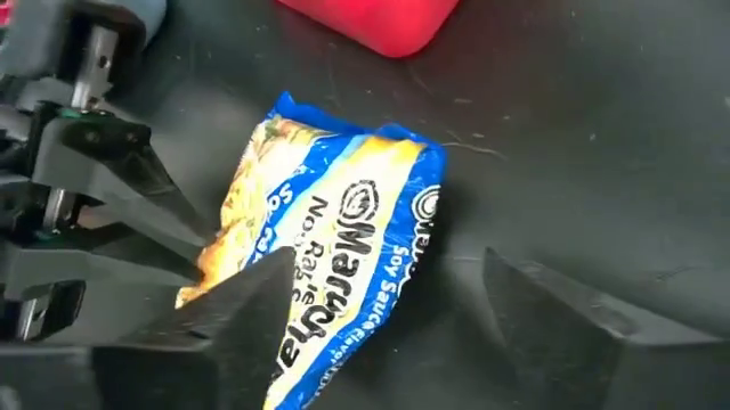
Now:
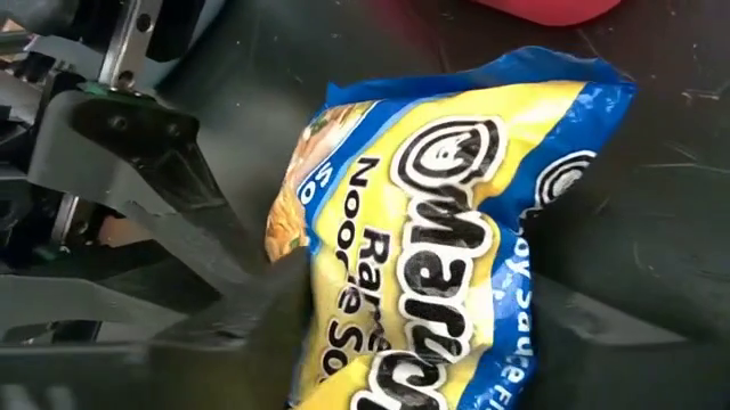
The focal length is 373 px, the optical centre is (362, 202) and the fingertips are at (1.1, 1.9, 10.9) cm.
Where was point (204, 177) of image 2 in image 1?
[159, 170]
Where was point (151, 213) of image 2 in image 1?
[123, 199]
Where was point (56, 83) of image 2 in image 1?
[43, 112]
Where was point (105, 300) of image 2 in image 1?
[94, 263]
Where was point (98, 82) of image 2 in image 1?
[71, 106]
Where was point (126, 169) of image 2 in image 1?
[102, 169]
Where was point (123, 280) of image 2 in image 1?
[107, 249]
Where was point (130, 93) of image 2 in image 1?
[97, 113]
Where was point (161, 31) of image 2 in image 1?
[116, 64]
